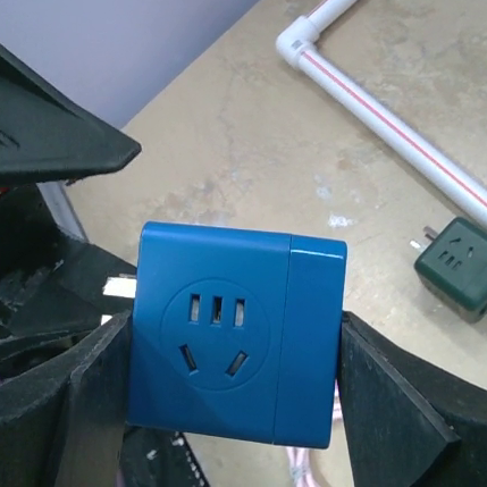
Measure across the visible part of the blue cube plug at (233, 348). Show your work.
Physical size ≈ 5.5 cm
Edges: (226, 436), (244, 231)
Apparent size = √((244 − 226)² + (436 − 231)²) = 206 px
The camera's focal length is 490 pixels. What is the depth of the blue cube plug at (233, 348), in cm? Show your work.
Distance = focal length × physical size / apparent size = 490 × 5.5 / 206 = 13.1 cm
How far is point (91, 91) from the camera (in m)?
0.650
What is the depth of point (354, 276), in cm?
46.3
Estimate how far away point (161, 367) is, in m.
0.134
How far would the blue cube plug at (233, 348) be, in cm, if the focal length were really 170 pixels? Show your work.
Distance = focal length × physical size / apparent size = 170 × 5.5 / 206 = 4.5 cm
